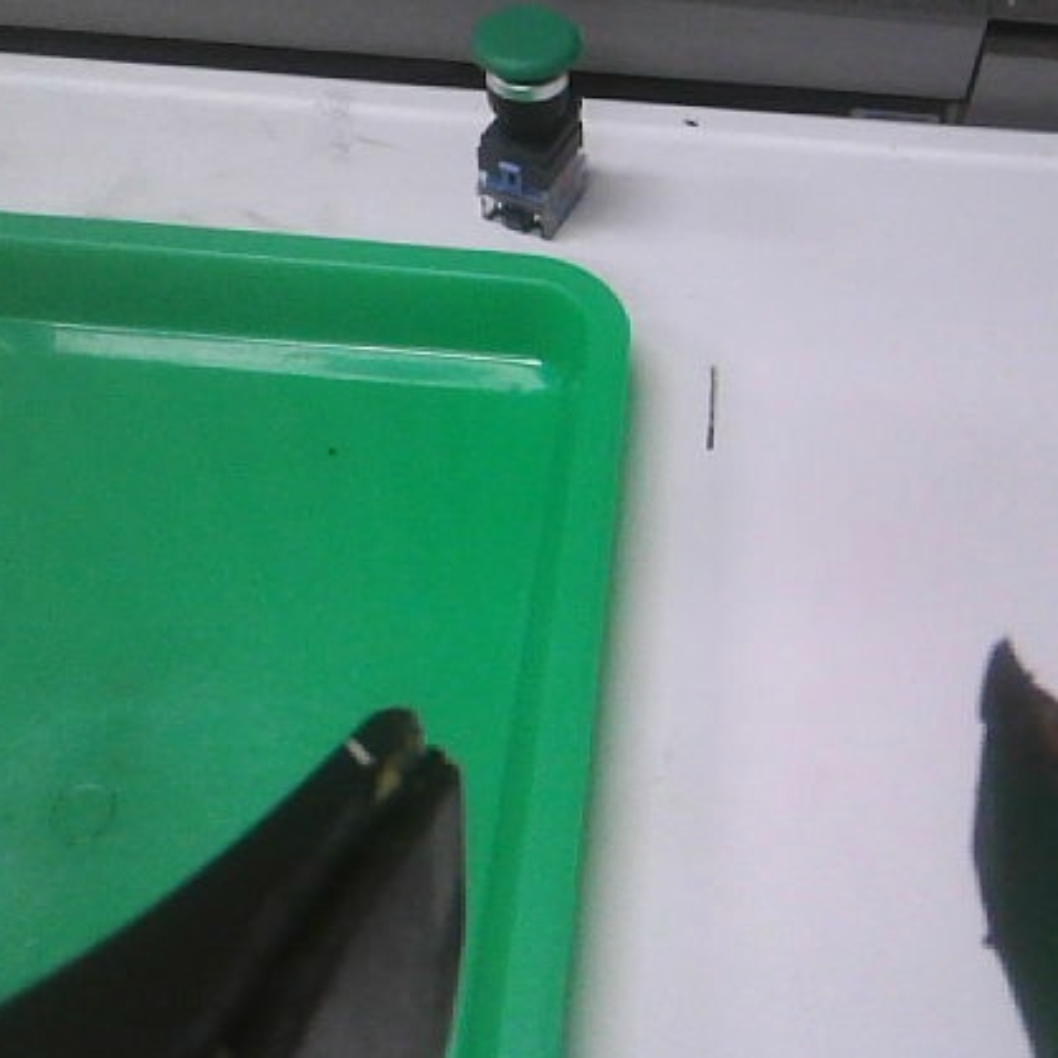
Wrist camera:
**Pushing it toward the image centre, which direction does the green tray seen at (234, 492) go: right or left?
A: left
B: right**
B: right

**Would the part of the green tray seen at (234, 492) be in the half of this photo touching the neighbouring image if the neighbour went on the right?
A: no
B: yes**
A: no

